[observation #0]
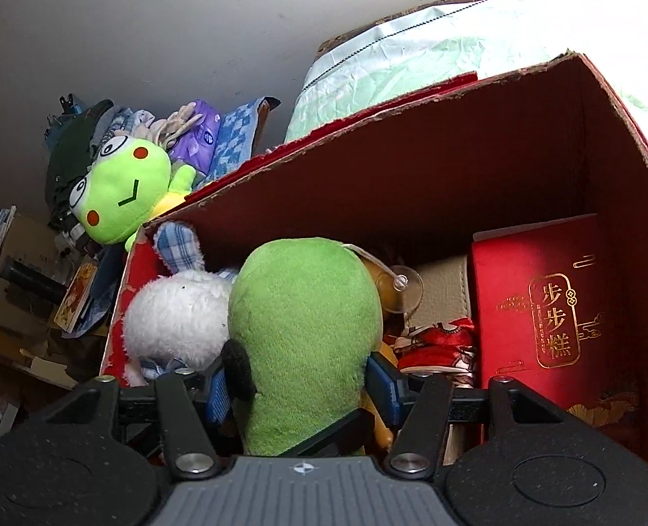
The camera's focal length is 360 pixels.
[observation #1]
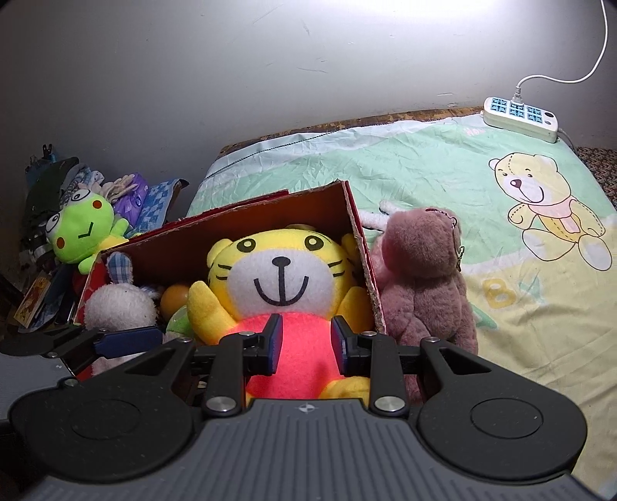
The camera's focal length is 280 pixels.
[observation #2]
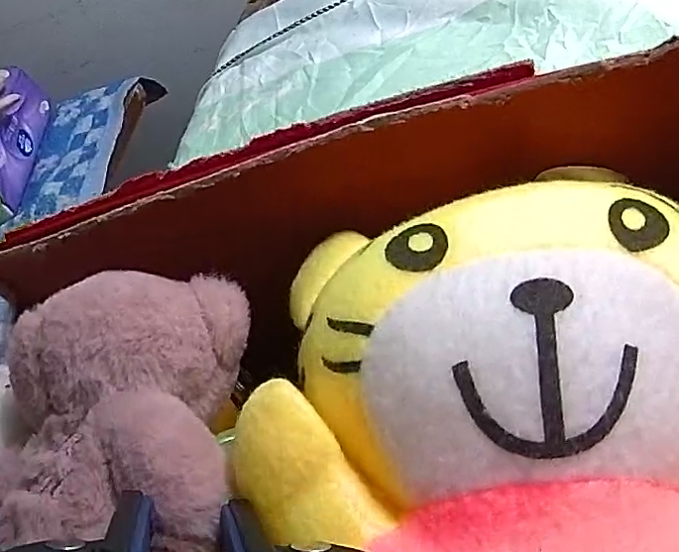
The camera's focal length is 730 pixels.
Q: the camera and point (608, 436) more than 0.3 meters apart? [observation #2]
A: no
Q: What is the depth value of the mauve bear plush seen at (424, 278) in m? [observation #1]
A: About 0.202 meters.
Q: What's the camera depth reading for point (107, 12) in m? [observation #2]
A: Point (107, 12) sits about 0.666 meters away.
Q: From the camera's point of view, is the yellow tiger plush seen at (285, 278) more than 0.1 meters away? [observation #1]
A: yes
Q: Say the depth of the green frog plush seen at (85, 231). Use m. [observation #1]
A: Its depth is about 0.380 meters.
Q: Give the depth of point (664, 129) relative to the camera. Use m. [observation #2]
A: It's roughly 0.192 meters from the lens.
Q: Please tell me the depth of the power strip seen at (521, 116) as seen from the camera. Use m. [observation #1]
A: I'd estimate 0.407 meters.
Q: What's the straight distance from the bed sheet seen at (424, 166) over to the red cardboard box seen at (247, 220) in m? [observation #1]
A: Roughly 0.312 meters.
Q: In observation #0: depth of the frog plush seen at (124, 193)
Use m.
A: 0.378 meters.
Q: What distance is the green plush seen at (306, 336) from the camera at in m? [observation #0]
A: About 0.125 meters.
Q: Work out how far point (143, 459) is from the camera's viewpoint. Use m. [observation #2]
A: 0.157 meters.
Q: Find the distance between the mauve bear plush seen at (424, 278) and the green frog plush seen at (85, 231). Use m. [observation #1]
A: That's roughly 0.502 meters.
